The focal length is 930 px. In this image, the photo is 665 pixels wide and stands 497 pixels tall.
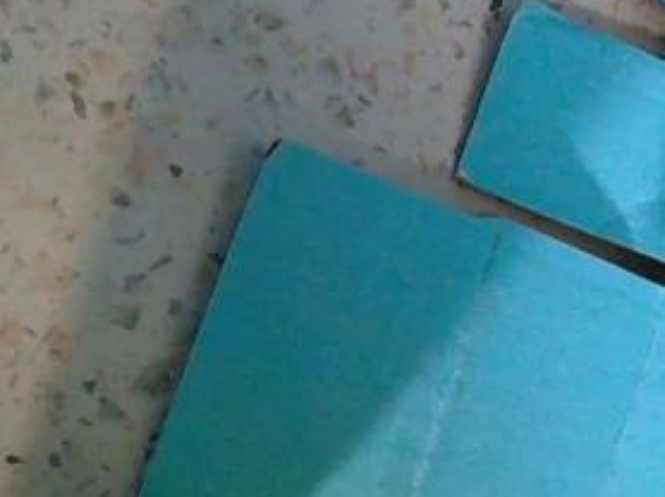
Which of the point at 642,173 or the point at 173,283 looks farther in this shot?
the point at 642,173

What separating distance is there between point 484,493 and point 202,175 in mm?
49

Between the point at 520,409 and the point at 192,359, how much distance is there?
0.040 meters

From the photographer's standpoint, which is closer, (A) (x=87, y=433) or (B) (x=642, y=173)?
(A) (x=87, y=433)

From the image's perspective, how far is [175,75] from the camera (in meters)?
0.093

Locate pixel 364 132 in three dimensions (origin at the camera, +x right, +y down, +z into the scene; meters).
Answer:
(0.004, -0.013, 0.104)

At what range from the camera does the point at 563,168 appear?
0.371 ft

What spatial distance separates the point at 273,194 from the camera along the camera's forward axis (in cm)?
9.7

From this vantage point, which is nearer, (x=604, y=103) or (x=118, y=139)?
(x=118, y=139)

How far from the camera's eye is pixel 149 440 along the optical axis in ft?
0.307

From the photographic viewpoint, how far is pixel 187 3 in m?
0.093

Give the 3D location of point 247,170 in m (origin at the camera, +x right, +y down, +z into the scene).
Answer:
(-0.009, -0.008, 0.097)

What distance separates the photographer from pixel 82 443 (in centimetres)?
9.0

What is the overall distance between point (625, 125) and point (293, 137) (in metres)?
0.044

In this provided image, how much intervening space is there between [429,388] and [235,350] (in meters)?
0.023

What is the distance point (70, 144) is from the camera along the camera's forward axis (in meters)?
0.088

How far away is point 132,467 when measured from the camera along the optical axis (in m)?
0.093

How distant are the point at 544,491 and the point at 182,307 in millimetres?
50

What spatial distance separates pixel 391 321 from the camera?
0.332 ft

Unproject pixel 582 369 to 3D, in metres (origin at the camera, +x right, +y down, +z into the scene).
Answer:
(0.030, 0.015, 0.112)
